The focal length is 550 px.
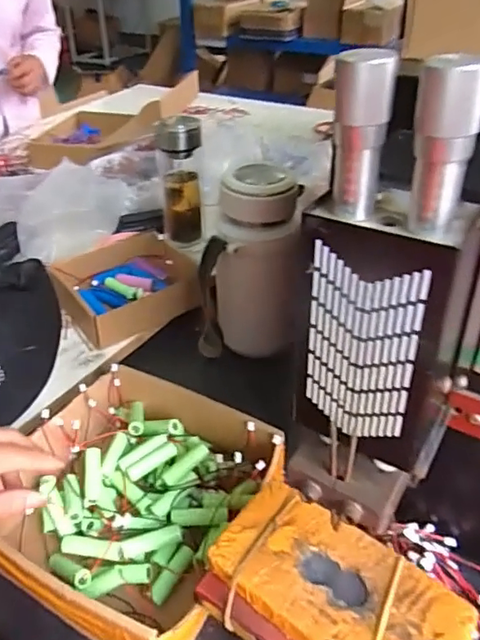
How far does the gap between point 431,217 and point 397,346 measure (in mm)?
60

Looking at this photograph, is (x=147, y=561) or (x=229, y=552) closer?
(x=229, y=552)

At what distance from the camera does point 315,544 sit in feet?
1.255

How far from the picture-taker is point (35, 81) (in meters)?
1.185

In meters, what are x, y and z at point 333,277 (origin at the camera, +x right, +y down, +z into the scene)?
(0.040, -0.020, 0.247)

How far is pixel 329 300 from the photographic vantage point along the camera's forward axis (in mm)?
255

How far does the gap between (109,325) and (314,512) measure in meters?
0.347

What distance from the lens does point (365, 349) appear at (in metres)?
0.260

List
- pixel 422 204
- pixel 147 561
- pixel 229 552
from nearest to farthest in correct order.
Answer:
pixel 422 204, pixel 229 552, pixel 147 561

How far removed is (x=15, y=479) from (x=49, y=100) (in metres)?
1.411

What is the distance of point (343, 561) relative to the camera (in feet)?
1.225

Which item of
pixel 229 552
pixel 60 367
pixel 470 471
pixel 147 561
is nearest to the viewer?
pixel 229 552

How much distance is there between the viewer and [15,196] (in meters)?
0.841

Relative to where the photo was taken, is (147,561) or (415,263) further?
(147,561)

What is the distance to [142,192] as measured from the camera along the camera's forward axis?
90.8 cm

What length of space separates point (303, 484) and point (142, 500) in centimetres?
22.7

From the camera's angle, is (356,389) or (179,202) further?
(179,202)

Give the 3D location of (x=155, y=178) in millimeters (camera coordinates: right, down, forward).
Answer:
(-155, -257, 950)

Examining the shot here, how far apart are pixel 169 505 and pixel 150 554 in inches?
1.70

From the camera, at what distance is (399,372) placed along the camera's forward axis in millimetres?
256

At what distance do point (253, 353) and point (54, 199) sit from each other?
40.8cm

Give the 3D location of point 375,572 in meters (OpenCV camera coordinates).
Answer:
(0.083, 0.157, 0.366)

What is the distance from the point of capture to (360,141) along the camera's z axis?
0.214 metres
